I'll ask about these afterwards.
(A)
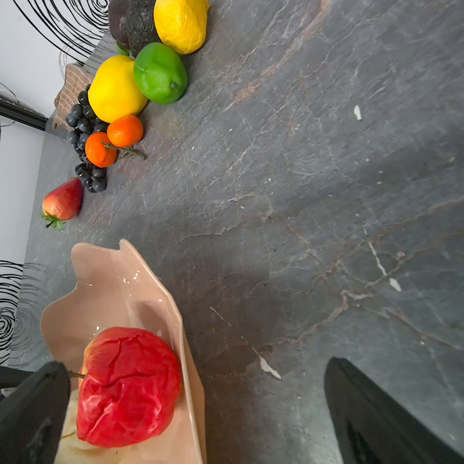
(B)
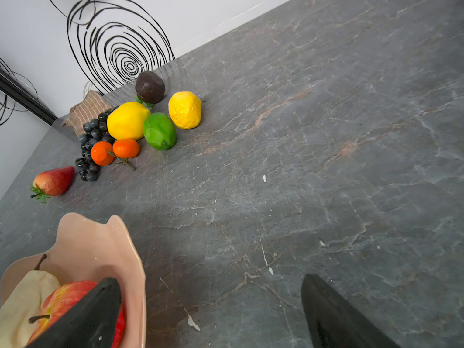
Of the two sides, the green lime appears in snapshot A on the left.
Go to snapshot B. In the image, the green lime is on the left.
